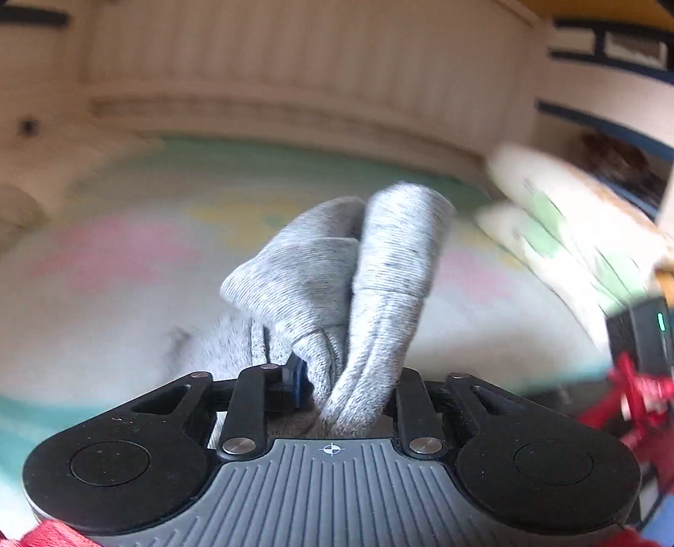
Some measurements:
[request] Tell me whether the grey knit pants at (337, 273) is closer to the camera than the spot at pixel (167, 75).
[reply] yes
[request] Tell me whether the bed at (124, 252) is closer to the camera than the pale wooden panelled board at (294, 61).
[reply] yes
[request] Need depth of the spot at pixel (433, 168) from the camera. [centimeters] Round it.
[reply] about 118 centimeters
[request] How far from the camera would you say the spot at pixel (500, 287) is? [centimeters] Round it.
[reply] about 58 centimeters
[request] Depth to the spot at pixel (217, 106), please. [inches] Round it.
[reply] about 38 inches
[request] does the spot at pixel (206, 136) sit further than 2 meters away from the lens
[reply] no
